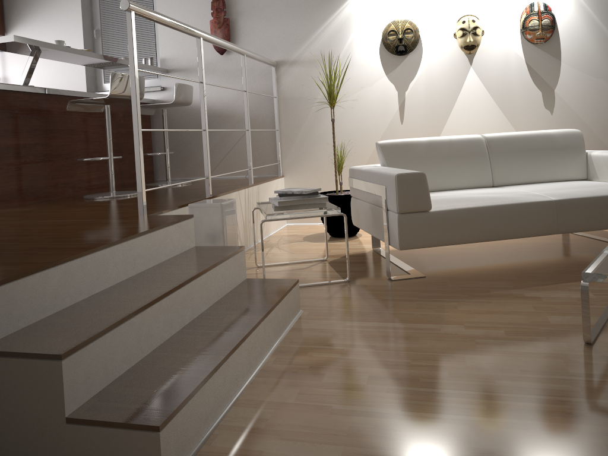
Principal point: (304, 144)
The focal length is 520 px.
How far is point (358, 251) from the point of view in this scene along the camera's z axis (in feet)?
11.5

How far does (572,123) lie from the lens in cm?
413

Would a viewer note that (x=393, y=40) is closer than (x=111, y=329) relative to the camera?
No

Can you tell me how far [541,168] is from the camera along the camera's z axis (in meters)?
3.43

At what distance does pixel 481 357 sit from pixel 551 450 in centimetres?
53

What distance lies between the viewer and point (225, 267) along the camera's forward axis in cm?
218

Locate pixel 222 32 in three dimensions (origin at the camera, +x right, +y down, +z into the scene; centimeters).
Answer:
(-75, -103, 478)

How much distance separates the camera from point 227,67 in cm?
486

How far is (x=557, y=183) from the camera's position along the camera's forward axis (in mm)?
3328

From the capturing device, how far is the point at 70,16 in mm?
5278

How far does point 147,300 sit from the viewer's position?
163 cm

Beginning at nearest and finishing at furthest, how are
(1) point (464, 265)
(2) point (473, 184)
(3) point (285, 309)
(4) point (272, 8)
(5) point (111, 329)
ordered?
(5) point (111, 329) < (3) point (285, 309) < (1) point (464, 265) < (2) point (473, 184) < (4) point (272, 8)

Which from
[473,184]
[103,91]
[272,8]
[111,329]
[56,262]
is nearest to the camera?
[111,329]

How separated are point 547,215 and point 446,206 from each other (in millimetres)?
555

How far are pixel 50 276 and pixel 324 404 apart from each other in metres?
0.90

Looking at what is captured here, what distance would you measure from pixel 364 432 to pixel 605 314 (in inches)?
49.8

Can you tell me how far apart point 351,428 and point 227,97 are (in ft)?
12.4

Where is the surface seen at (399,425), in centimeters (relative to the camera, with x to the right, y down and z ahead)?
(26, 75, 139)

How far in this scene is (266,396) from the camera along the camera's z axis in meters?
1.59

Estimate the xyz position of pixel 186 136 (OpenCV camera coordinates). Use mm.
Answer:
(-1124, -82, 4983)

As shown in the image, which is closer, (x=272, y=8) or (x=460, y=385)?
(x=460, y=385)

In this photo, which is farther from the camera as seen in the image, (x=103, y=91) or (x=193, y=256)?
(x=103, y=91)

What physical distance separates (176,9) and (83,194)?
6.58 ft
